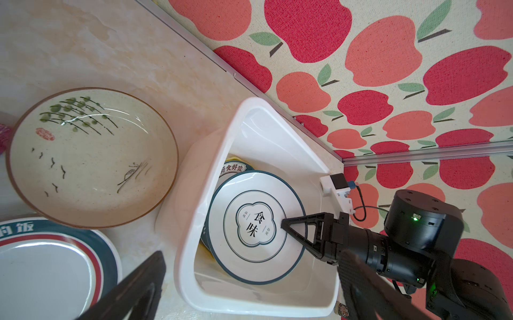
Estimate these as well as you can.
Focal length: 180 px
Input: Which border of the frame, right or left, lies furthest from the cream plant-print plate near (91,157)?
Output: Right
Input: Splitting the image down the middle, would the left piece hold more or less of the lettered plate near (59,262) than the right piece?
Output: More
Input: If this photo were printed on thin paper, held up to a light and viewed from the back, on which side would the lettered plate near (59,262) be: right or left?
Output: Right
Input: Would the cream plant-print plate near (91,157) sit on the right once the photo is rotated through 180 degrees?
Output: Yes
